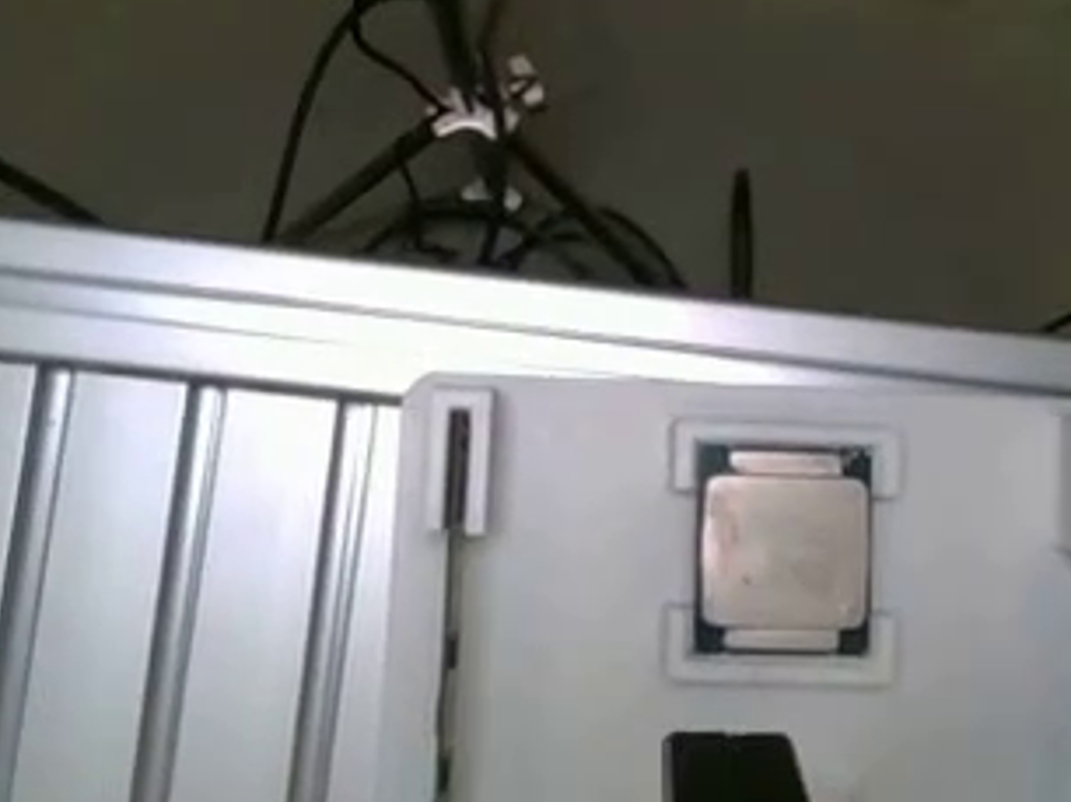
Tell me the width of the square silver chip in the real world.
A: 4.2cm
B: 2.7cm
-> A: 4.2cm
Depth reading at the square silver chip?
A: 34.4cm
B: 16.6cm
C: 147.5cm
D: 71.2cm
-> A: 34.4cm
